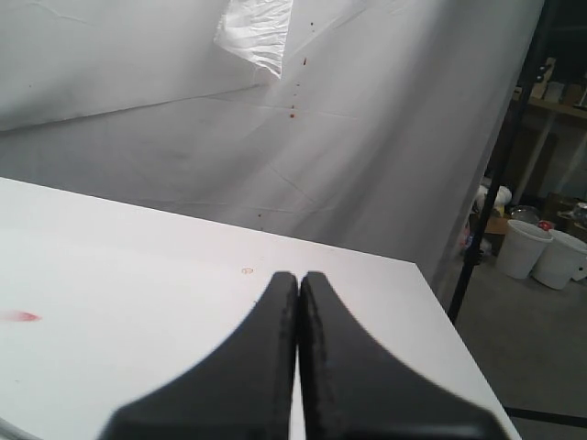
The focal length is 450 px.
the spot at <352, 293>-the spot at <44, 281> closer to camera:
the spot at <44, 281>
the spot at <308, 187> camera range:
107.6cm
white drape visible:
Y
